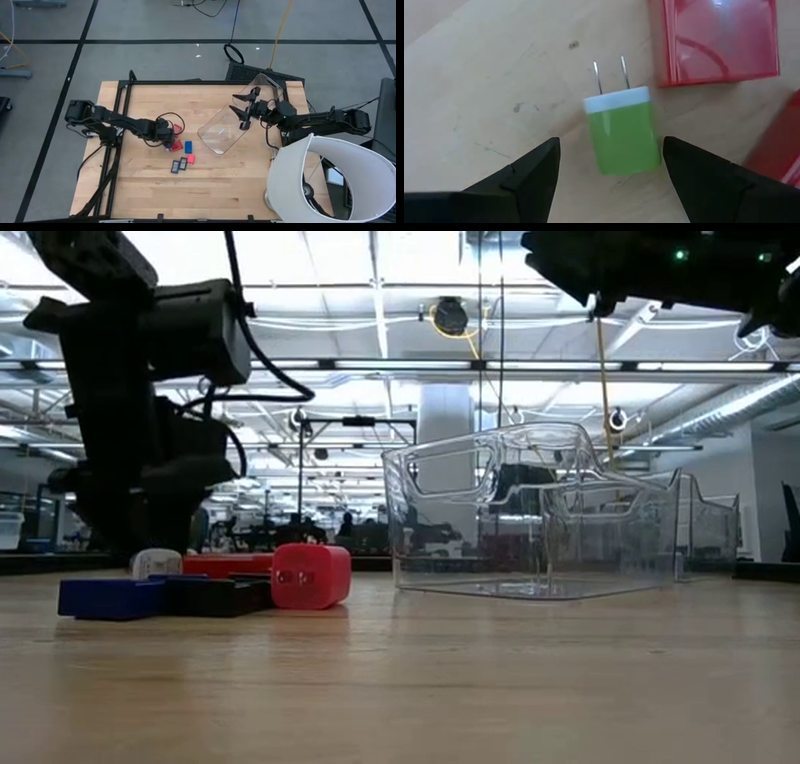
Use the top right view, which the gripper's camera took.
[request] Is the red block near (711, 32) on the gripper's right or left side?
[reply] right
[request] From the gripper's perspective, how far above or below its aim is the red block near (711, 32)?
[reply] up 5.5 cm
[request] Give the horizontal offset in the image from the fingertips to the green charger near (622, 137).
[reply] right 0.4 cm
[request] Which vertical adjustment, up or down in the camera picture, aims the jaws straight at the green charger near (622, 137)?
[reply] up
